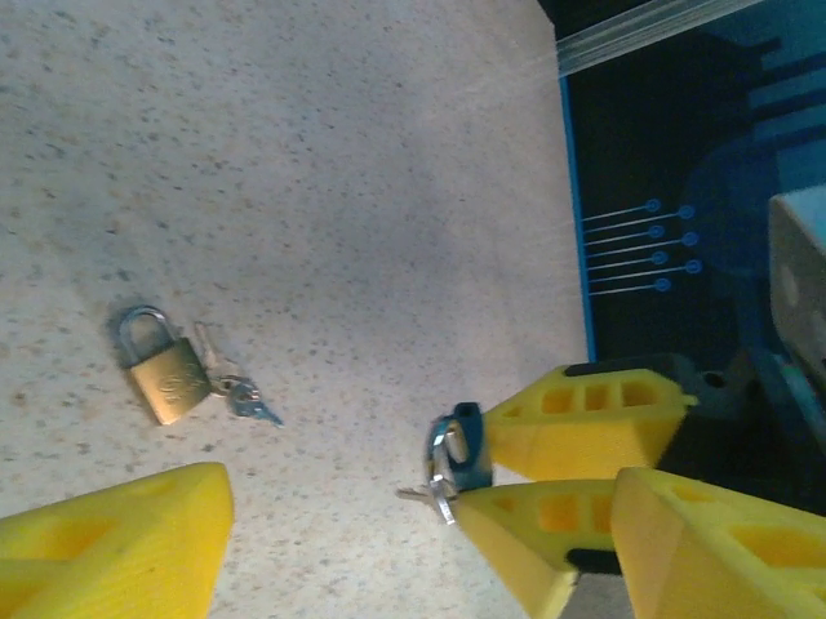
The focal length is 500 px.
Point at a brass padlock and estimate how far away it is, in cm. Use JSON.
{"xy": [173, 381], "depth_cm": 18.2}
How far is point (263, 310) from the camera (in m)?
0.232
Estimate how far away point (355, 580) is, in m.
0.258
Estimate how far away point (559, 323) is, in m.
0.573
